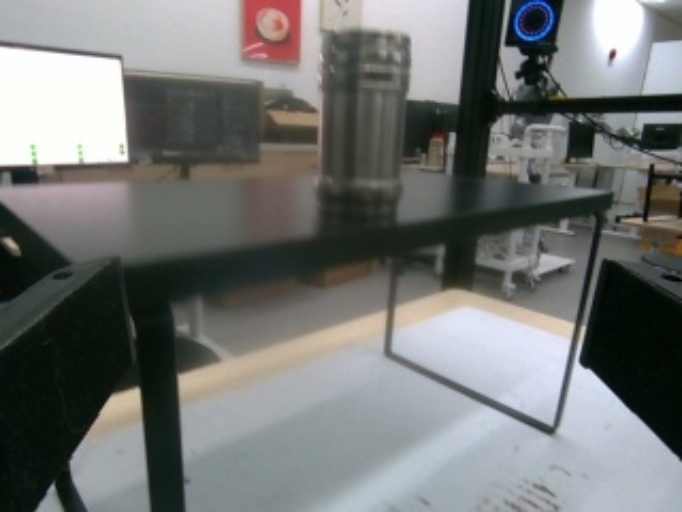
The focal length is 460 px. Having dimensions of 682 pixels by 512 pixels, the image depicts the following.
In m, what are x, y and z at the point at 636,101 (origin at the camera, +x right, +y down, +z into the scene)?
(0.706, -0.371, 1.155)

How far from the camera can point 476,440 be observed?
0.41 meters

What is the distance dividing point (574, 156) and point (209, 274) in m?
5.54

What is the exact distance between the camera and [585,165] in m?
4.74

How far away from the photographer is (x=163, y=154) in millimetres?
1641

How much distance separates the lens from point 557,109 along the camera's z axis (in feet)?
4.25

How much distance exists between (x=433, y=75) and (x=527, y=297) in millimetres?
2095

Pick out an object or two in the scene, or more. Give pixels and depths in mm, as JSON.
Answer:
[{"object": "steel cylindrical can", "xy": [363, 112], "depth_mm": 202}, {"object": "small black raised table", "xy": [209, 222], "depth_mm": 193}]

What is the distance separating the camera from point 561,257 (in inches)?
142.83

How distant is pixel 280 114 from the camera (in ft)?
9.86

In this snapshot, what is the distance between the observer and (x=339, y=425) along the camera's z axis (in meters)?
0.42

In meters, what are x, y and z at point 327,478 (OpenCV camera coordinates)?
(-0.011, 0.170, 0.352)

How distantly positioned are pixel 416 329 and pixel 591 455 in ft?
0.89

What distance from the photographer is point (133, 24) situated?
2.53 m

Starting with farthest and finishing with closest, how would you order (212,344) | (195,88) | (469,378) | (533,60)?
1. (212,344)
2. (195,88)
3. (533,60)
4. (469,378)

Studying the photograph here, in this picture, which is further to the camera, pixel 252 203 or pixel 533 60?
pixel 533 60

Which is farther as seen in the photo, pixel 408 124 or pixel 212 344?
pixel 408 124

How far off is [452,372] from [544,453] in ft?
0.46
